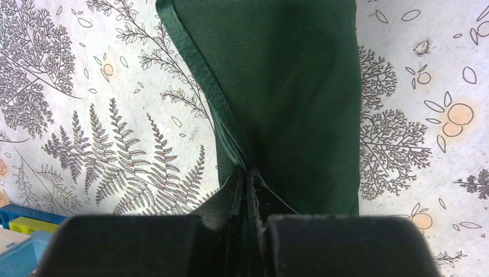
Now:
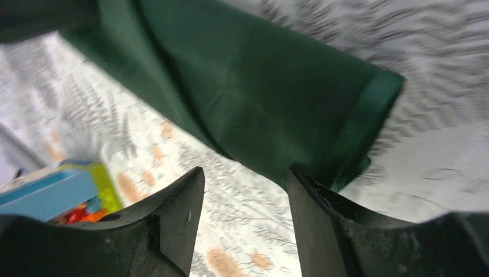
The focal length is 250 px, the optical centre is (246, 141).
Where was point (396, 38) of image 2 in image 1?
out of view
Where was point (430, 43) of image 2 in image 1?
out of view
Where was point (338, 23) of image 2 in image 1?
out of view
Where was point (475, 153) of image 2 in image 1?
out of view
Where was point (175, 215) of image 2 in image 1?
on the gripper
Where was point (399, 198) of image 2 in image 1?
out of view
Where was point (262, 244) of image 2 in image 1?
out of view
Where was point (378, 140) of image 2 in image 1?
out of view
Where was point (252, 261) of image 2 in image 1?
out of view
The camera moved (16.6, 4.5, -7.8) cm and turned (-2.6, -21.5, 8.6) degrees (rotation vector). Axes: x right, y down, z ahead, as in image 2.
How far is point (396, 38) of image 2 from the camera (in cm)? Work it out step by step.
Match in image 1: out of view, so can't triangulate
Estimated depth ≈ 10.2 cm
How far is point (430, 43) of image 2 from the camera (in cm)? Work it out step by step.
Match in image 1: out of view, so can't triangulate
Estimated depth ≈ 9.7 cm
